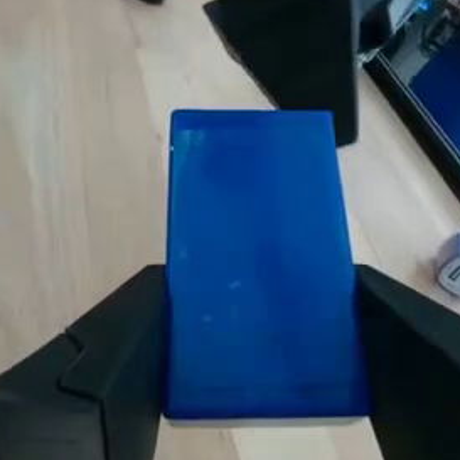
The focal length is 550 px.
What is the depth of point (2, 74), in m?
0.275
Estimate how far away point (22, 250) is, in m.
0.207
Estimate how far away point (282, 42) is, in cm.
15.3
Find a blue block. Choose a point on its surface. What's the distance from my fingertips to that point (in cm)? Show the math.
Where the fingertips would meet: pixel (256, 286), depth ≈ 10.9 cm
Blue block: pixel (265, 356), depth ≈ 9.2 cm
Ahead = object depth - fingertip depth = 9.2 - 10.9 = -1.7 cm
Right of the fingertips ≈ 0.0 cm
Down from the fingertips ≈ 0.9 cm
Total distance = √(ahead² + right² + down²) = √((-1.7)² + 0.0² + 0.9²) = 1.9 cm
